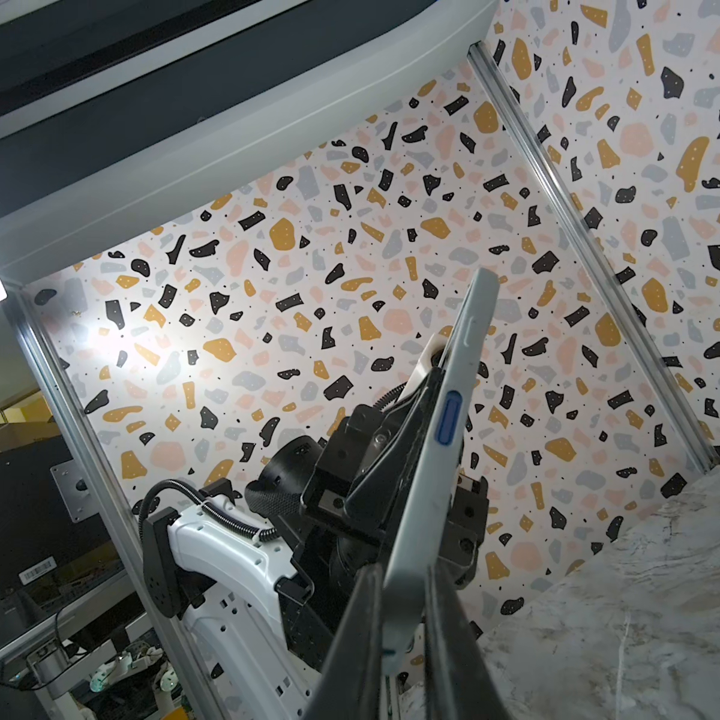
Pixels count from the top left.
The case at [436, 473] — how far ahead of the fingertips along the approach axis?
24 millimeters more.
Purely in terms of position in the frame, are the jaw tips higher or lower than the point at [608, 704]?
In the frame, the jaw tips appear higher than the point at [608, 704].
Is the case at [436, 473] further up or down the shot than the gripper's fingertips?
In the shot, the case at [436, 473] appears further up.
